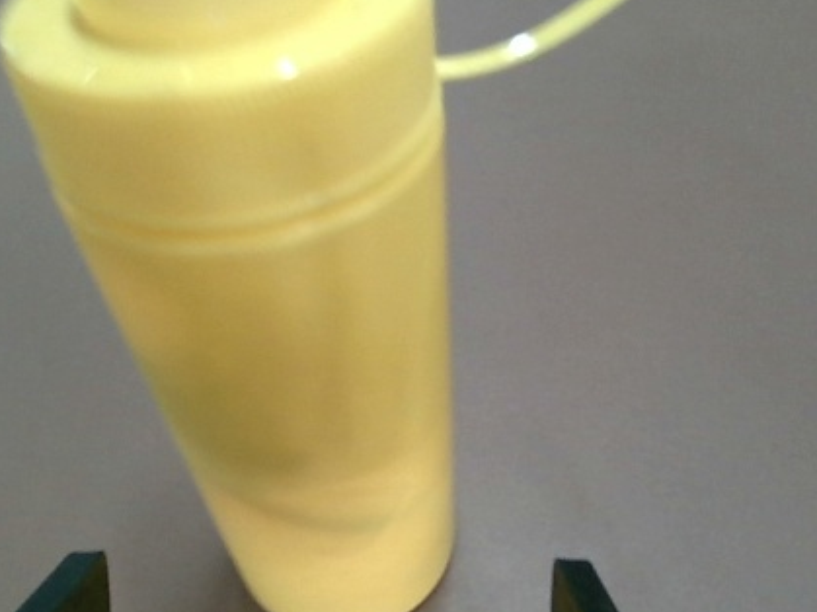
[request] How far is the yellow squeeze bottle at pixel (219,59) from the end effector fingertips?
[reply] 116 millimetres
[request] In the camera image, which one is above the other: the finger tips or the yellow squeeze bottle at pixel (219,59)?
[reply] the yellow squeeze bottle at pixel (219,59)
